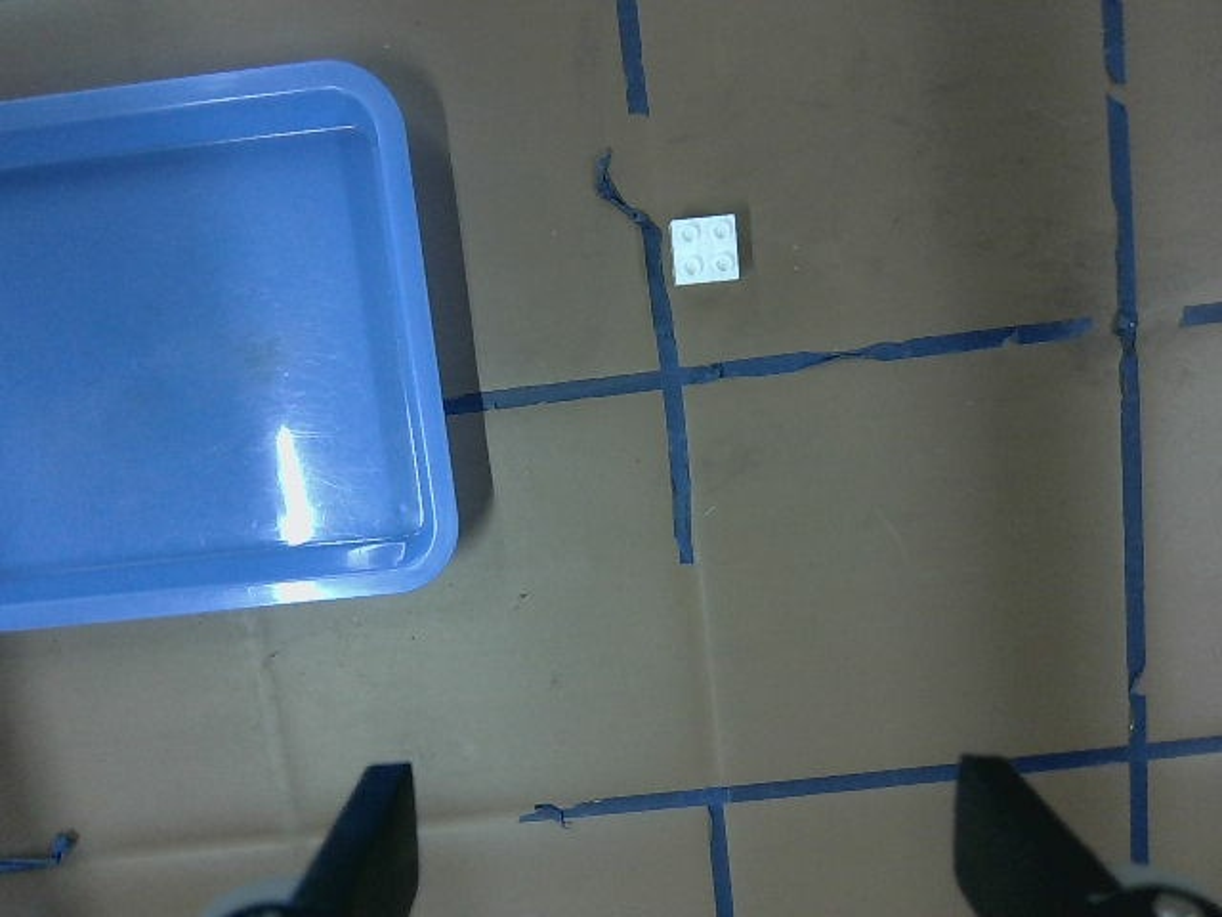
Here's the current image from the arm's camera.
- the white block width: 0.031 metres
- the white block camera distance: 0.435 metres
